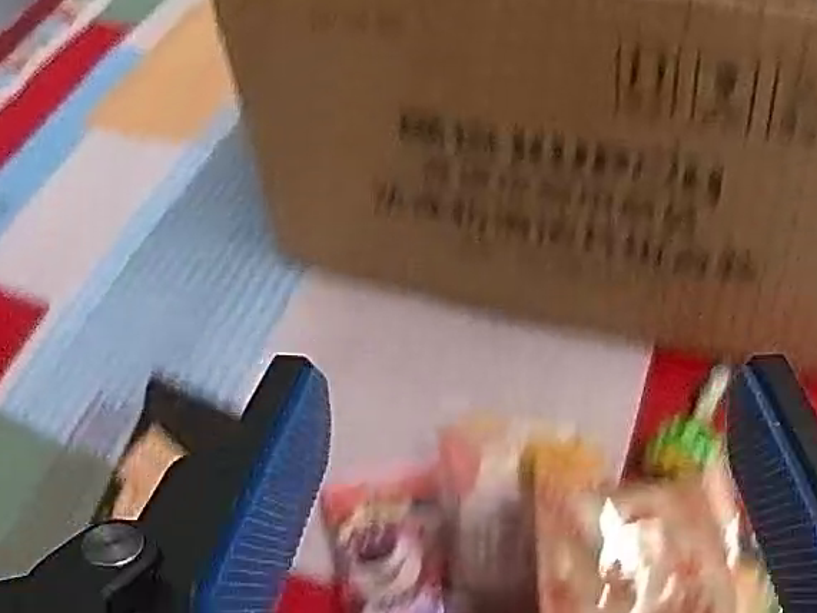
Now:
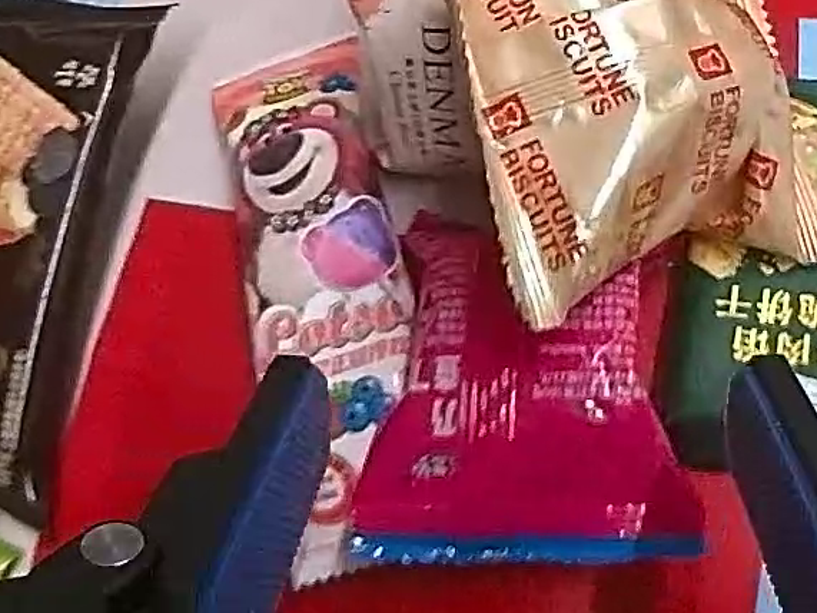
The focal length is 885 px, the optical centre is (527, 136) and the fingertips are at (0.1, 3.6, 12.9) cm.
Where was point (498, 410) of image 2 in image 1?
out of view
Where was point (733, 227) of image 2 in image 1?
out of view
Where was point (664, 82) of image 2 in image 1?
[656, 587]
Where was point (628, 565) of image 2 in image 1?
out of view
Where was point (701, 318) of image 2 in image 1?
out of view
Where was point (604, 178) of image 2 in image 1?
out of view
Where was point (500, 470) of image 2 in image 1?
out of view
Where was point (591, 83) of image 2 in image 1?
[611, 583]
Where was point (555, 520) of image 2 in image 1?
out of view
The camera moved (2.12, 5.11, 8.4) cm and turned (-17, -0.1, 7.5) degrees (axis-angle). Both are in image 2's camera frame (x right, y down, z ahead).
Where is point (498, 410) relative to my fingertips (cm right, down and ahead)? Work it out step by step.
In image 1: out of view, so can't triangulate
Estimated depth ≈ 13.5 cm
Right of the camera = (x - centre x) · depth / focal length = (498 - 527) · 13.5 / 885 = -0.4 cm
Down from the camera = (y - centre y) · depth / focal length = (410 - 136) · 13.5 / 885 = 4.2 cm
Offset = (right, down, depth) - fingertips = (-0.4, 4.2, 13.5) - (0.1, 3.6, 12.9) = (-0.5, 0.6, 0.6) cm
Is that point where the fingertips would close? yes
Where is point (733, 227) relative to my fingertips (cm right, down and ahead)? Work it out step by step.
In image 1: out of view, so can't triangulate
Estimated depth ≈ 15.5 cm
Right of the camera = (x - centre x) · depth / focal length = (733 - 527) · 15.5 / 885 = 3.6 cm
Down from the camera = (y - centre y) · depth / focal length = (227 - 136) · 15.5 / 885 = 1.6 cm
Offset = (right, down, depth) - fingertips = (3.6, 1.6, 15.5) - (0.1, 3.6, 12.9) = (3.5, -2.0, 2.6) cm
Is that point where the fingertips would close? no
